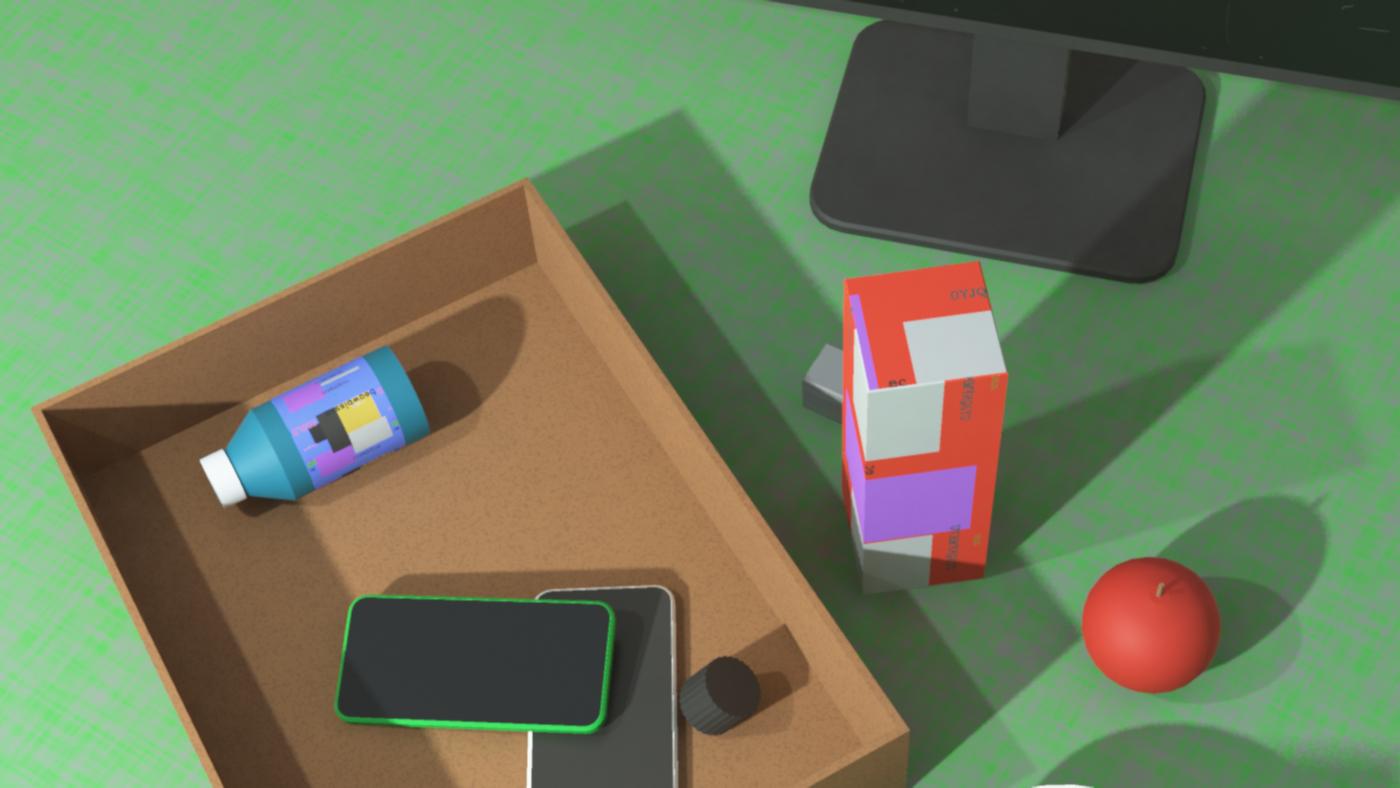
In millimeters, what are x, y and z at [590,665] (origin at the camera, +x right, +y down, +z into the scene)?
(-56, 139, 1127)

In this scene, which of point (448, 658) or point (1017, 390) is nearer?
point (448, 658)

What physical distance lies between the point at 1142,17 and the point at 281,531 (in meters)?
0.552

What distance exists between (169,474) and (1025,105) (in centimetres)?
54.3

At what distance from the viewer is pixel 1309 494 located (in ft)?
3.919

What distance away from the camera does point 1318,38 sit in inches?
46.85

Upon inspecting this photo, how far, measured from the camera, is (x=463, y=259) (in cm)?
126.6

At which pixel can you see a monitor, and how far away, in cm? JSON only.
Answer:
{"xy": [1053, 133], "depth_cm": 132.3}

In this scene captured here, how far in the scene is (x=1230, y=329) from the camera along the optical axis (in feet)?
4.125

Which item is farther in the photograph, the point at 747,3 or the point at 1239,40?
the point at 747,3

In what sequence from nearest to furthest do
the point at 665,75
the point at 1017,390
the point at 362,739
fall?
the point at 362,739
the point at 1017,390
the point at 665,75

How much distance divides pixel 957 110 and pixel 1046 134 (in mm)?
58

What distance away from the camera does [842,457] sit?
1180mm

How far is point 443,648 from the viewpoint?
1.143m

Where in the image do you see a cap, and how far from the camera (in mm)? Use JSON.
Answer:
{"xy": [720, 695], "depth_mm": 1103}

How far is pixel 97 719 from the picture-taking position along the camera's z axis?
115.5cm

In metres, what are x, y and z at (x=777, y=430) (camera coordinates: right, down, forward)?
(0.044, 0.020, 1.234)

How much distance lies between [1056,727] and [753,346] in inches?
11.29

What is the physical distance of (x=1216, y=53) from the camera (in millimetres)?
1219
